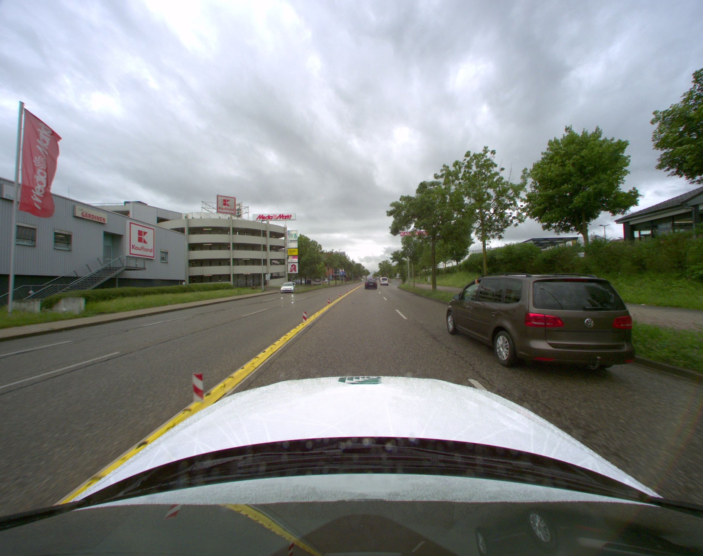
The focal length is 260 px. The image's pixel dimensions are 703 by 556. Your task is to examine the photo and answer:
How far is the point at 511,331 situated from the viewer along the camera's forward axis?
14.2 ft

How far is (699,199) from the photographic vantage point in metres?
19.0

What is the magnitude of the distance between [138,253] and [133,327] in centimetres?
2684

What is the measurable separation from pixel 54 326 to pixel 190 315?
481cm

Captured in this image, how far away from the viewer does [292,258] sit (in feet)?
199

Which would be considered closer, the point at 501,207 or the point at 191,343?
the point at 191,343

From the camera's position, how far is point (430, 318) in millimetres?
9931

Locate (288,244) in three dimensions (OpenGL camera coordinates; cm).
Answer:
(-1558, 720, -6079)

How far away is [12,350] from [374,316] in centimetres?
1074

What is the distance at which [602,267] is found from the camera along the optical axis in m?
16.5

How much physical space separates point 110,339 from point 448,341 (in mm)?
9847

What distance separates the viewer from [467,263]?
39.6 m

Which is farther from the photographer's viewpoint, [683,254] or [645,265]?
[645,265]

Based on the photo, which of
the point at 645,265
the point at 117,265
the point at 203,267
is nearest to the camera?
the point at 645,265

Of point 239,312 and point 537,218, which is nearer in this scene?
point 239,312

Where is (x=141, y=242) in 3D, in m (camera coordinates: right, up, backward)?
(-25.91, 4.00, -31.68)

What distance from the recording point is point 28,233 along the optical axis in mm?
21376

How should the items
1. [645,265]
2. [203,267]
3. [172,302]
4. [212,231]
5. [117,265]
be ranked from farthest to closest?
1. [212,231]
2. [203,267]
3. [117,265]
4. [172,302]
5. [645,265]

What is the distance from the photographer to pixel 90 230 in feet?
84.8

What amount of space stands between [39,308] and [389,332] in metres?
18.5

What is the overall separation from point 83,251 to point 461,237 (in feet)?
116

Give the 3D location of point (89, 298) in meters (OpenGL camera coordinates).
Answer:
(-17.68, -1.46, -17.45)

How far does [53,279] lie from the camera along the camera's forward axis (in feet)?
74.3
